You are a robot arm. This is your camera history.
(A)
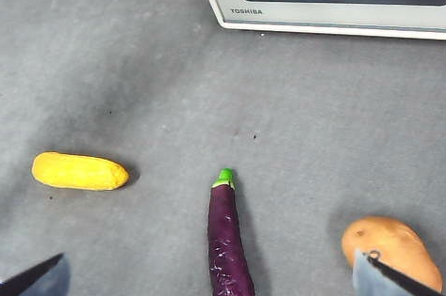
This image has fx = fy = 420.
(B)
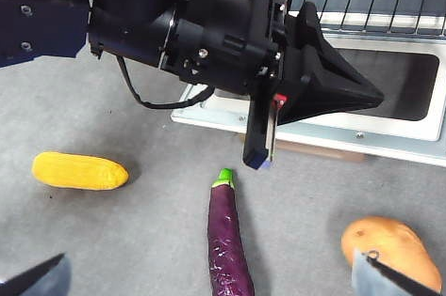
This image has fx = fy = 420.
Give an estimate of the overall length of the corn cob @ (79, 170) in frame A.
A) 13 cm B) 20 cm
A

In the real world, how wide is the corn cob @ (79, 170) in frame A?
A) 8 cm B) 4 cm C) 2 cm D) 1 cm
B

